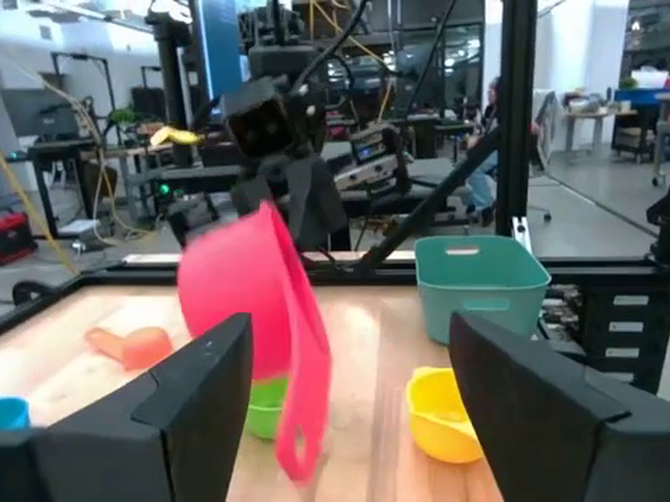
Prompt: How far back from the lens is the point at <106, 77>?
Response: 4923 mm

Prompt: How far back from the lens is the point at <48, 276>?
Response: 3484 mm

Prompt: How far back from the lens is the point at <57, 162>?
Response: 4311 mm

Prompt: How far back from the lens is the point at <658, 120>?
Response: 4830 mm

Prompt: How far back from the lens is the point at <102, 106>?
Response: 5047 mm

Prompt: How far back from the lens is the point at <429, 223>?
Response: 698 mm

